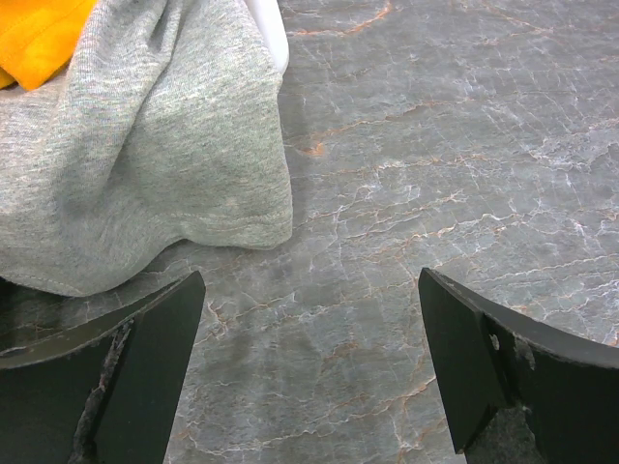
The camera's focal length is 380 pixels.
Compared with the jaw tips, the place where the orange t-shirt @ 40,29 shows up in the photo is higher.
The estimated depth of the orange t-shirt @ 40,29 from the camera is 6 in.
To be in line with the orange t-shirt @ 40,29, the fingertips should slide 4 in to the left.
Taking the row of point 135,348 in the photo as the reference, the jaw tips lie above it.
